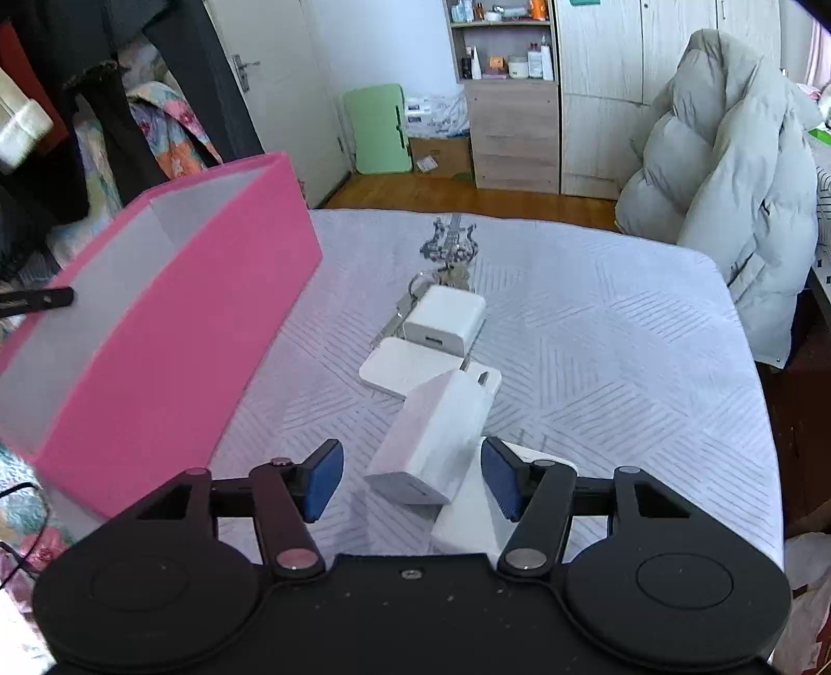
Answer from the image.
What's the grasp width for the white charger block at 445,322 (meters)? 0.043 m
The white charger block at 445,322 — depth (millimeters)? 237 mm
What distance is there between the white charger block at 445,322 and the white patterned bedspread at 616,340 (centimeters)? 11.8 cm
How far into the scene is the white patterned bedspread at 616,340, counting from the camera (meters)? 0.238 m
